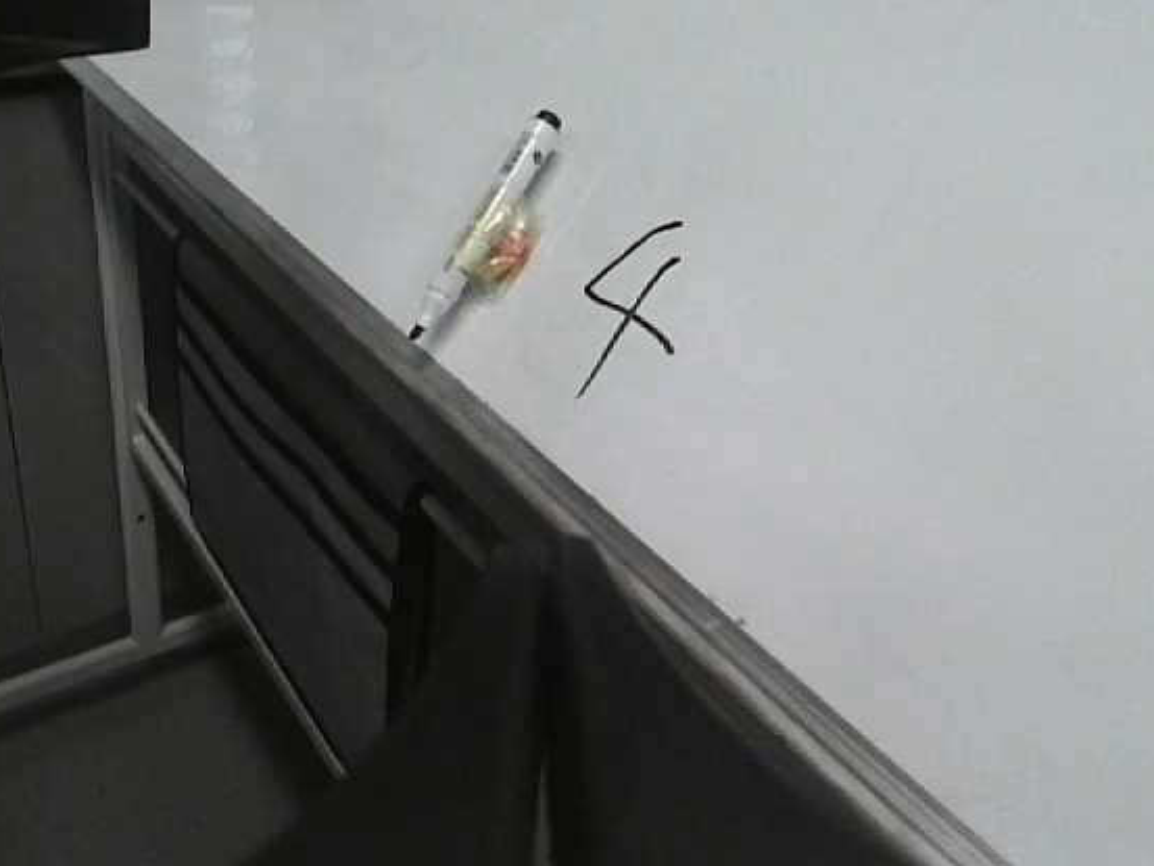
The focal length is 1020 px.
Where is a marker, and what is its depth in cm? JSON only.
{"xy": [495, 241], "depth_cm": 48.2}
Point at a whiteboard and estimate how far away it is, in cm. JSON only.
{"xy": [908, 92], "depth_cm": 42.4}
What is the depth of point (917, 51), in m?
0.432
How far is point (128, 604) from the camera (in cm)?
133.1
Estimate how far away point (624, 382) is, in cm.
42.5
